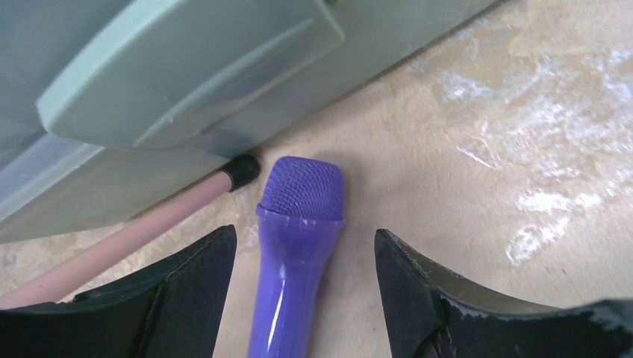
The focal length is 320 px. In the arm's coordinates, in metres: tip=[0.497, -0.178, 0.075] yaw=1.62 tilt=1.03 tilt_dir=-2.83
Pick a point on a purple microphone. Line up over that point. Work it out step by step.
Purple microphone: at (299, 209)
Where the gripper would land: (317, 232)
Offset right in the image ≈ -0.007 m
Offset up in the image ≈ 0.011 m
Image right, in the arm's axes = (cos(yaw), sin(yaw)) = (cos(1.62), sin(1.62)) = (-0.049, 0.999)
Image up, in the arm's axes = (-sin(yaw), cos(yaw)) = (-0.999, -0.049)
Move = offset right · image right + offset up · image up = -0.007 · (-0.049, 0.999) + 0.011 · (-0.999, -0.049) = (-0.011, -0.008) m
Target = tip + move = (0.497, -0.178) + (-0.011, -0.008) = (0.486, -0.186) m
Length of the move = √((-0.011)² + (-0.008)²) = 0.014 m
Lined up before moving (within 0.02 m)? 0.014 < 0.02, so yes
